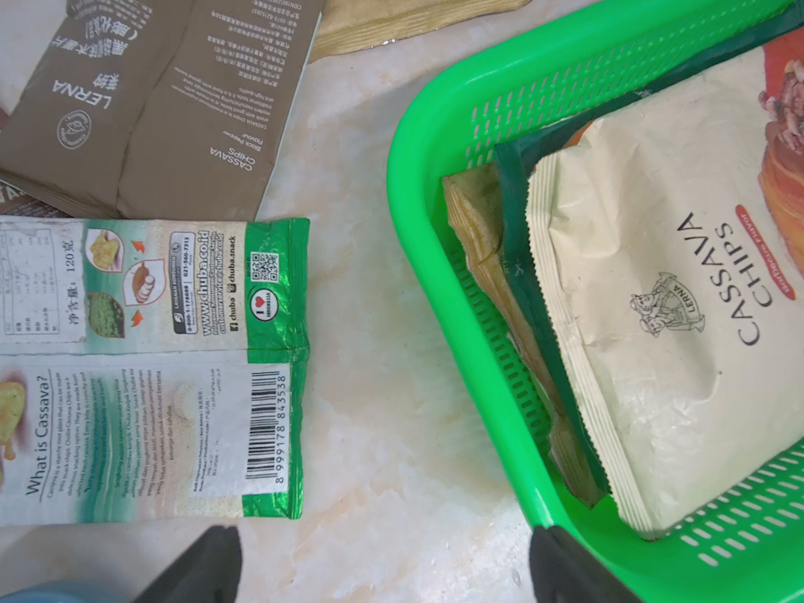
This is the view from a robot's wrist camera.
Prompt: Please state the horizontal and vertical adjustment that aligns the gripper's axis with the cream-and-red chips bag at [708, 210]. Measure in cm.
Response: right: 16.9, then up: 5.3

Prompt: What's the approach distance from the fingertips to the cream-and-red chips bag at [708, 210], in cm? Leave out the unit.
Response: 12.7

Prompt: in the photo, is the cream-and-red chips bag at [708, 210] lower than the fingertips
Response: no

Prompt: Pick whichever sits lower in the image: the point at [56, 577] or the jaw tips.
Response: the point at [56, 577]

